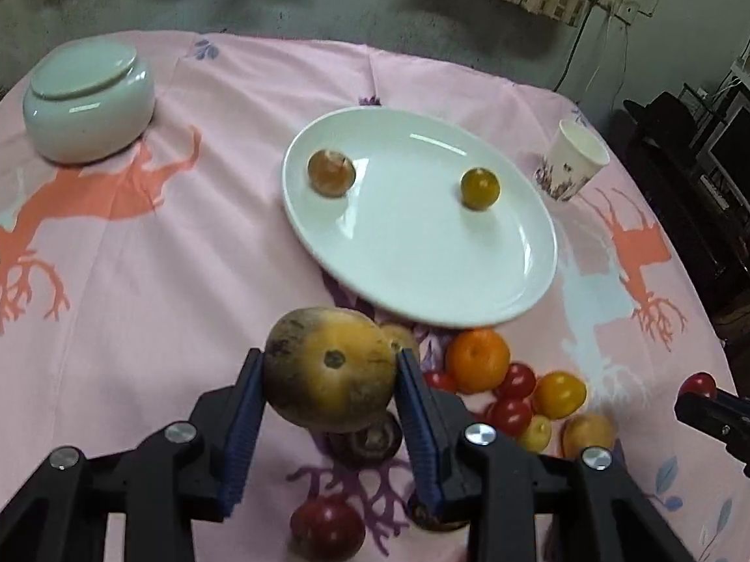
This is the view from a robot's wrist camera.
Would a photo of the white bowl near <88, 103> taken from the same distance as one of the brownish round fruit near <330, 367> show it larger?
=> yes
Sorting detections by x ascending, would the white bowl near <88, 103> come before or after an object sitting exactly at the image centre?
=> before
